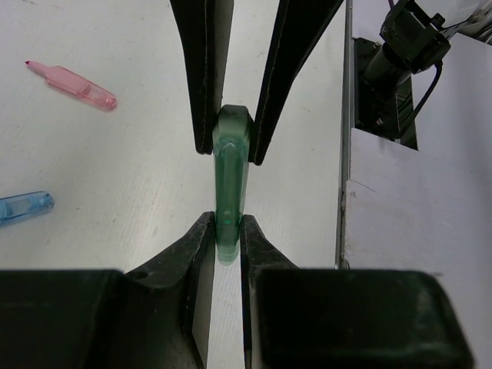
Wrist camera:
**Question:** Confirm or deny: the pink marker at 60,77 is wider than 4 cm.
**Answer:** no

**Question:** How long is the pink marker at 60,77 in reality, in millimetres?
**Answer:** 117 mm

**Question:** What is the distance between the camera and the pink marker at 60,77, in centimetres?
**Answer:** 35.8 cm

